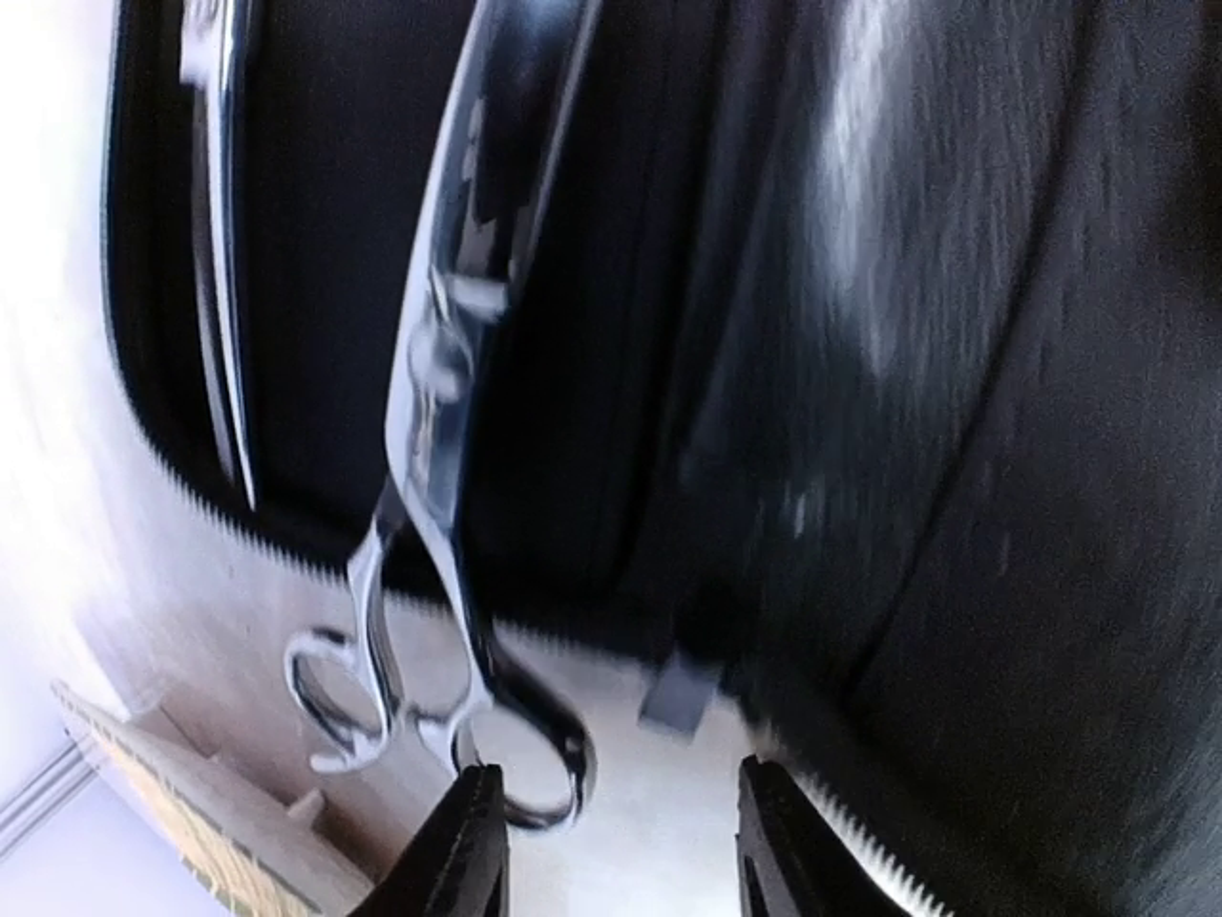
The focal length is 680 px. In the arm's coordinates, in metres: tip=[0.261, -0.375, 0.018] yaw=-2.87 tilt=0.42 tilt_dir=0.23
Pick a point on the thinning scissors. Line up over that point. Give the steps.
Thinning scissors: at (478, 234)
Going straight down, the gripper lands at: (646, 746)
Gap right in the image ≈ -0.013 m
Gap up in the image ≈ 0.079 m
Image right, in the arm's axes = (cos(yaw), sin(yaw)) = (cos(-2.87), sin(-2.87)) = (-0.963, -0.268)
Image up, in the arm's axes = (-sin(yaw), cos(yaw)) = (0.268, -0.963)
Move = gap right × image right + gap up × image up = -0.013 × (-0.963, -0.268) + 0.079 × (0.268, -0.963) = (0.034, -0.073) m
Goal = tip + move = (0.261, -0.375) + (0.034, -0.073) = (0.295, -0.448) m
Length of the move = √(0.034² + (-0.073)²) = 0.081 m
Lined up to begin with (within 0.02 m)? 0.081 ≥ 0.02, so no
